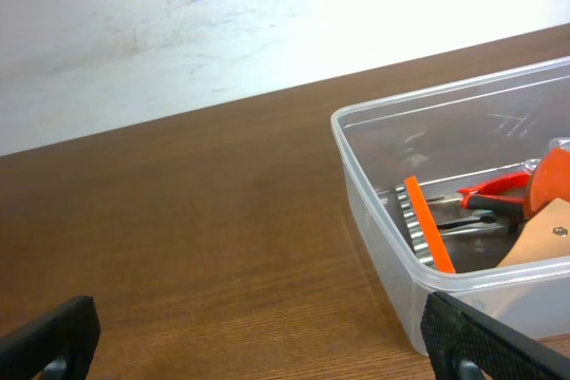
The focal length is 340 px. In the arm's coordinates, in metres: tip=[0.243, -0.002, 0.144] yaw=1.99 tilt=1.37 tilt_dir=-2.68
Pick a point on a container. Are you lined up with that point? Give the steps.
Container: pixel (474, 126)
Going straight down, the gripper lands: below the image
Offset right in the image ~ 0.175 m
Offset up in the image ~ 0.224 m
Image right, in the arm's axes = (cos(yaw), sin(yaw)) = (cos(1.99), sin(1.99)) = (-0.407, 0.913)
Image up, in the arm's axes = (-sin(yaw), cos(yaw)) = (-0.913, -0.407)
Move = offset right * image right + offset up * image up = 0.175 * (-0.407, 0.913) + 0.224 * (-0.913, -0.407) = (-0.276, 0.069) m
Goal = tip + move = (0.243, -0.002) + (-0.276, 0.069) = (-0.033, 0.067) m
Length of the move = sqrt((-0.276)**2 + 0.069**2) = 0.284 m
Lined up (within 0.02 m)? 0.284 >= 0.02, so no
